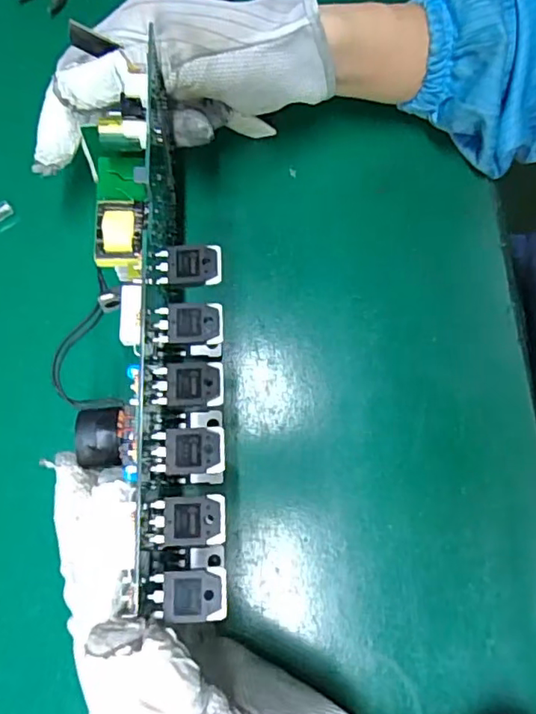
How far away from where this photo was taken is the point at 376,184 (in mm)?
356

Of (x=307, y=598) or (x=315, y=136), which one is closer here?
(x=307, y=598)

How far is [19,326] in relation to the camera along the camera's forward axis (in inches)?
13.10

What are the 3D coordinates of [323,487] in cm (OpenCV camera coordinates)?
(3.0, 6.9, 30.4)

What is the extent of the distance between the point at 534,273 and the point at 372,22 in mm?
216

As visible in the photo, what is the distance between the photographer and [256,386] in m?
0.32

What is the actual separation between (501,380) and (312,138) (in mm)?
190

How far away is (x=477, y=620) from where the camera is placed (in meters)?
0.29

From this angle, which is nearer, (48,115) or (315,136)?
(48,115)

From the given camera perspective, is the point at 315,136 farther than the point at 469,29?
Yes

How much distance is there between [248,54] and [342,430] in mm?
198

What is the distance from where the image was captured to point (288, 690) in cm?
22.8

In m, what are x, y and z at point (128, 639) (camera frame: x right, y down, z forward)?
(-0.039, 0.080, 0.165)

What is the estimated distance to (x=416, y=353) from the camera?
1.055 ft

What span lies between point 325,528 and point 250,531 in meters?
0.04

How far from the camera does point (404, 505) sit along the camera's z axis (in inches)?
11.86

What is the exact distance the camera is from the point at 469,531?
29.6 cm

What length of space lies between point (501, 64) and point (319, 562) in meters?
0.28

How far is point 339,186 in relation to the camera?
1.167 ft

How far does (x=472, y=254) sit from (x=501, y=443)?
11.4cm

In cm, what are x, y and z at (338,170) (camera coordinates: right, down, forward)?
(4.6, -12.1, 35.7)
